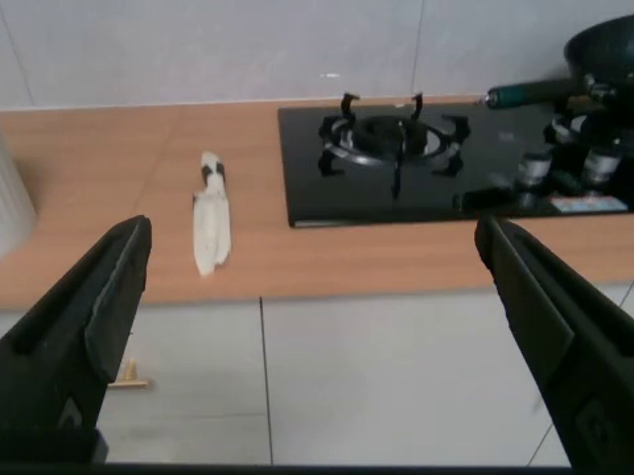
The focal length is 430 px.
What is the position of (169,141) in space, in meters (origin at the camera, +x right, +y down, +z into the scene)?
(-0.240, -0.155, 0.685)

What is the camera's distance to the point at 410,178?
0.596 metres

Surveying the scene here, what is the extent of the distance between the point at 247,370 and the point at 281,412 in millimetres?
120

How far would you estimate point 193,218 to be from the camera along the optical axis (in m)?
0.505

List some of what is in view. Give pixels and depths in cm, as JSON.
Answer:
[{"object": "knife", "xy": [210, 227], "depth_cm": 47.5}]

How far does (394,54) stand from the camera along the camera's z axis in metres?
0.928

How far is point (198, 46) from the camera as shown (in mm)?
856

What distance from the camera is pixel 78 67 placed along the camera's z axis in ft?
2.771

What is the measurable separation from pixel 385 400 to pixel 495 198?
328mm

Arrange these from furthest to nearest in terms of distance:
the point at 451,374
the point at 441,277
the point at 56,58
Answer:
the point at 56,58
the point at 451,374
the point at 441,277

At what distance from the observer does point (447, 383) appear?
2.091ft

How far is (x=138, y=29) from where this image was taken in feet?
2.692

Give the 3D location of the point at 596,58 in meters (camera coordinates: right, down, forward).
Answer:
(0.511, -0.330, 0.830)

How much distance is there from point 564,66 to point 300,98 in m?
0.598

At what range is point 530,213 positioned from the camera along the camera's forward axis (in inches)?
21.29

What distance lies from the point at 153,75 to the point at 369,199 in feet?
1.954

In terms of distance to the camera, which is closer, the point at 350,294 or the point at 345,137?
the point at 350,294

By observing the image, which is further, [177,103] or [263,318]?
[177,103]
